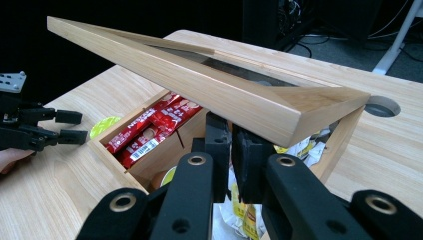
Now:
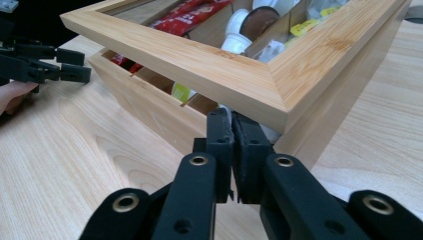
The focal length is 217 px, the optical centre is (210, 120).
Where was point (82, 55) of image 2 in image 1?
[79, 115]
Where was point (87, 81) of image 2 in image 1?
[82, 142]
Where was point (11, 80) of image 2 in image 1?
[11, 148]
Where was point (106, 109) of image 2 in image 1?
[99, 177]
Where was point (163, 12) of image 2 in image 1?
[156, 101]
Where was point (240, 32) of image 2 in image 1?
hidden
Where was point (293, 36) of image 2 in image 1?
hidden
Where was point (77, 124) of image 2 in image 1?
[71, 192]
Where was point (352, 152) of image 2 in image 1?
out of view
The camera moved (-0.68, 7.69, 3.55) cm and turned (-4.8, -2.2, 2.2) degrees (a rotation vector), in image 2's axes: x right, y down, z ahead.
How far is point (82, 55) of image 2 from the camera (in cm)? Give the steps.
In image 1: (79, 115)
Lens distortion: small
Corrected for the turn = (79, 115) rotated by (4.8, 2.2, -2.2) degrees = (89, 102)
Shift in y = 102 - 55 = 47 px
Pixels from centre = 102 - 120 = -18 px
Depth = (focal length * move down - pixels from centre * move ahead) / shift = (217 * 7.69 - (-18) * 3.55) / 47 = (1668.73 - (-63.9)) / 47 = 1732.63 / 47 = 36.9 cm
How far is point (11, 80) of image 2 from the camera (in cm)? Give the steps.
In image 1: (11, 148)
Lens distortion: small
Corrected for the turn = (11, 148) rotated by (4.8, 2.2, -2.2) degrees = (28, 136)
Shift in y = 136 - 80 = 56 px
Pixels from centre = 136 - 120 = 16 px
Depth = (focal length * move down - pixels from centre * move ahead) / shift = (217 * 7.69 - 16 * 3.55) / 56 = (1668.73 - 56.8) / 56 = 1611.93 / 56 = 28.8 cm
